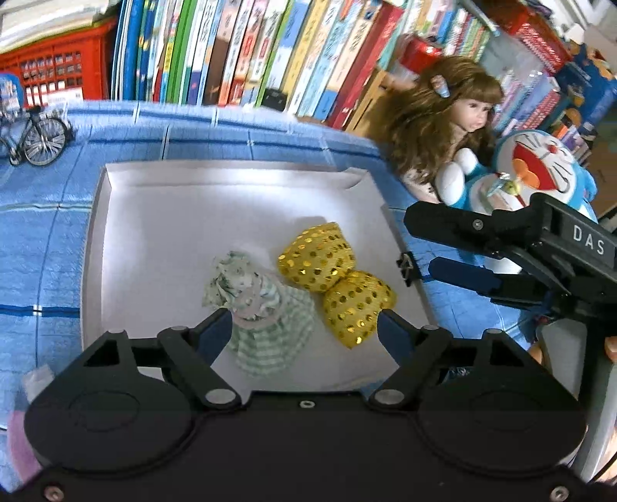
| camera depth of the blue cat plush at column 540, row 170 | 296mm. |
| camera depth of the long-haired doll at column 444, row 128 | 357mm. |
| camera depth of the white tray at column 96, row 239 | 193mm. |
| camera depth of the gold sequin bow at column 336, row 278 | 244mm. |
